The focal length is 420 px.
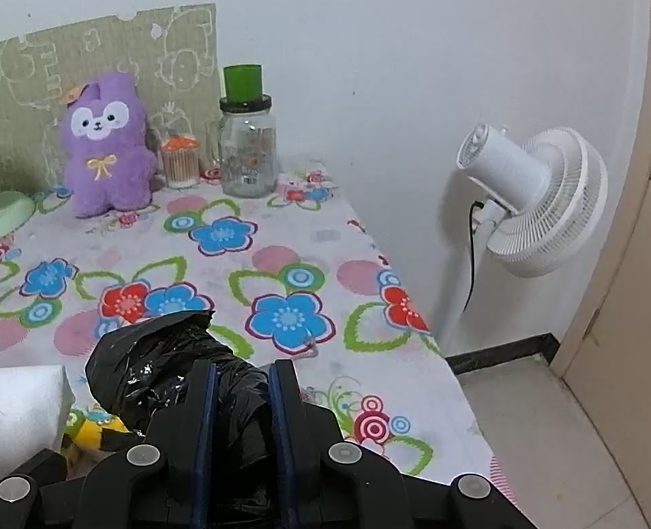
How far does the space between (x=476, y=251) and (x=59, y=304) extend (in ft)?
2.275

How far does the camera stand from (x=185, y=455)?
76mm

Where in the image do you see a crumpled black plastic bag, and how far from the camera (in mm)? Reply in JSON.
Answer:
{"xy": [163, 367], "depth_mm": 125}

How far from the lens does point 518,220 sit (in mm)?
705

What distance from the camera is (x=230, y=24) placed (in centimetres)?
58.2

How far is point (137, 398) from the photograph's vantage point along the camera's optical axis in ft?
0.387

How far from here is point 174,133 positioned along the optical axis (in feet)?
2.153

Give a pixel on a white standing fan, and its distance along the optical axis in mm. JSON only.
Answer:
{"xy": [531, 202], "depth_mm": 679}

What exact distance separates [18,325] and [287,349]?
283mm

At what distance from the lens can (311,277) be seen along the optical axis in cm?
44.9

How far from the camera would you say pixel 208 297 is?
0.411 m

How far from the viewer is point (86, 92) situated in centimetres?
53.6

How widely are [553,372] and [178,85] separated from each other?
1443 mm

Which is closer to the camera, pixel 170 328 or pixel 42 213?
pixel 170 328

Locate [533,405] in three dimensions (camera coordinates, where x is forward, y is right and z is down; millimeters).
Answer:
(1209, 705, 449)

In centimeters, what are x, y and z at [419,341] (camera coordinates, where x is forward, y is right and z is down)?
(37.7, 8.8, 7.0)

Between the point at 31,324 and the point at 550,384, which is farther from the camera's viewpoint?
the point at 550,384

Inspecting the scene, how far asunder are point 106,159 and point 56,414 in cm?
50.3

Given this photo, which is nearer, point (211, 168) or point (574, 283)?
point (211, 168)
